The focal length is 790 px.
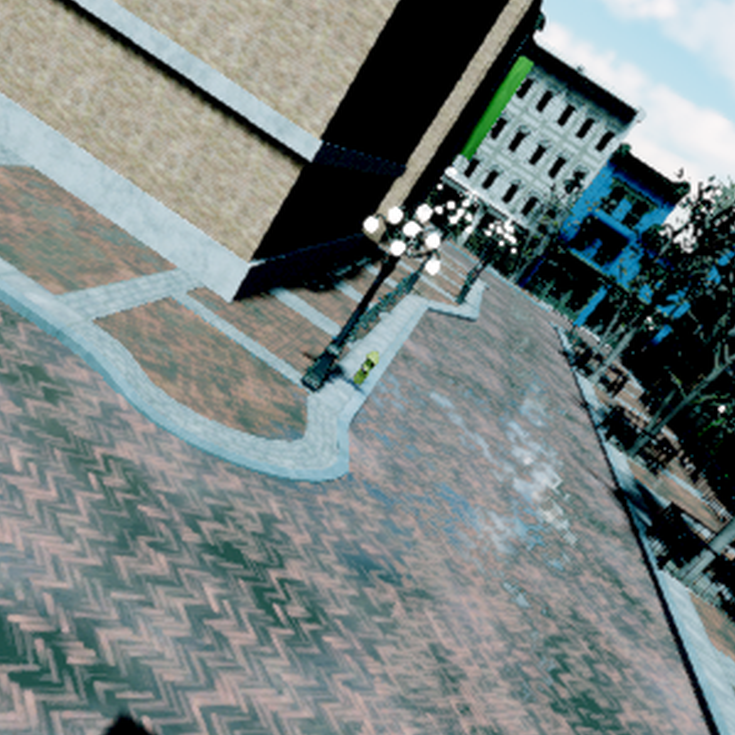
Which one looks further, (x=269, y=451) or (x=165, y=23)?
(x=165, y=23)

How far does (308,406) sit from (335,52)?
6.46 m

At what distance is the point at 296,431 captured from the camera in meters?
12.7

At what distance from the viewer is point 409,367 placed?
68.9 ft

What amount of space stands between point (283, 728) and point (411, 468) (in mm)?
8134

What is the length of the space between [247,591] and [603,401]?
2966cm

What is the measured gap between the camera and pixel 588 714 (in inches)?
409

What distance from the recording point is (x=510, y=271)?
62.3 meters

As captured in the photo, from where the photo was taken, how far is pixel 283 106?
15.4 metres

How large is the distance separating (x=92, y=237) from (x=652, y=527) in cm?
1444

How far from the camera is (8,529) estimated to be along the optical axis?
264 inches

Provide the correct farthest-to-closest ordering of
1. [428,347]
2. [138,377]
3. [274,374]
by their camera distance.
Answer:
[428,347] > [274,374] > [138,377]

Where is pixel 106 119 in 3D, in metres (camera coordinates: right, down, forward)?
(-5.26, -4.87, 15.98)

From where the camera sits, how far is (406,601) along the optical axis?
10072 millimetres

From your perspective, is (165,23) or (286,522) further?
(165,23)

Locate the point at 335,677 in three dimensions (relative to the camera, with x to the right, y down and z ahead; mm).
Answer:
(-331, 3198, 7757)

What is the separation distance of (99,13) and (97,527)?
1174cm

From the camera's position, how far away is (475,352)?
2849 centimetres

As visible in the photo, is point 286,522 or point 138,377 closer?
point 286,522

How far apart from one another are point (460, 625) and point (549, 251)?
53027mm

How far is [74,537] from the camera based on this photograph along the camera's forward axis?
7.19 meters

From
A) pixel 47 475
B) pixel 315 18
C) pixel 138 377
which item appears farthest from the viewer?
pixel 315 18

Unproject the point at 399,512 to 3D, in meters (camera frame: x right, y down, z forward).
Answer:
(0.47, 2.34, 12.43)
